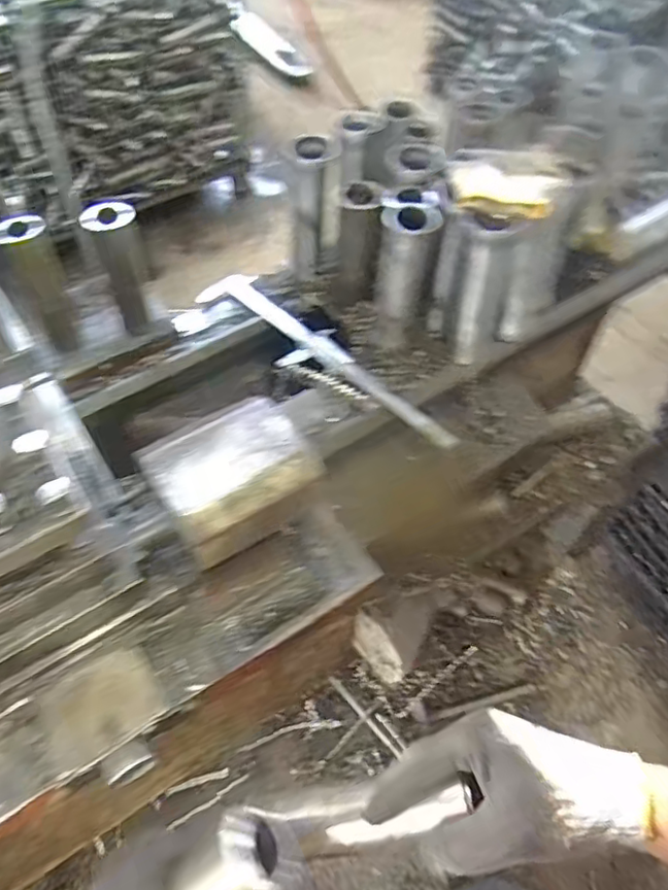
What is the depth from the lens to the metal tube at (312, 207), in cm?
83.4
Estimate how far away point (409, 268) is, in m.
0.707
